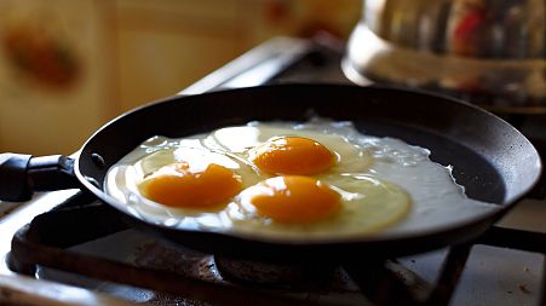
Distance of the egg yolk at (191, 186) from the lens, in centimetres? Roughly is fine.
46 cm
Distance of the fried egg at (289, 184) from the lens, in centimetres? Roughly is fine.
46 cm
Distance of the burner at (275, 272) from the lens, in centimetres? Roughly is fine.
47 cm
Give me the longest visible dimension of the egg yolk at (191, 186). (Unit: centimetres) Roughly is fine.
4 cm
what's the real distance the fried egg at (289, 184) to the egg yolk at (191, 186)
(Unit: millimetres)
41 mm
